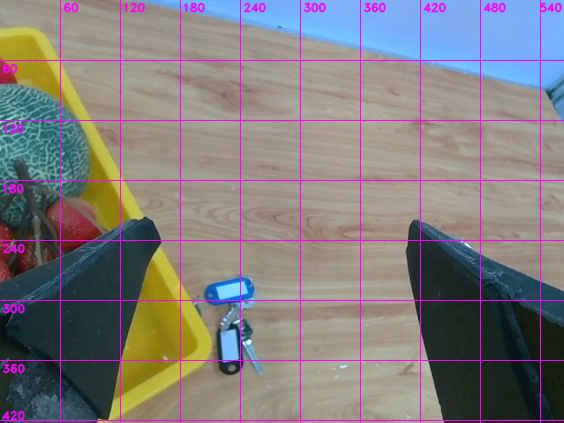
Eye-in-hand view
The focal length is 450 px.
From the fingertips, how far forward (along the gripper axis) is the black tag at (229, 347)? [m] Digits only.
0.053
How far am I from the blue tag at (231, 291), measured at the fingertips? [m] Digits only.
0.302
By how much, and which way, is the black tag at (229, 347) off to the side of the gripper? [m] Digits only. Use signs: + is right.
-0.044
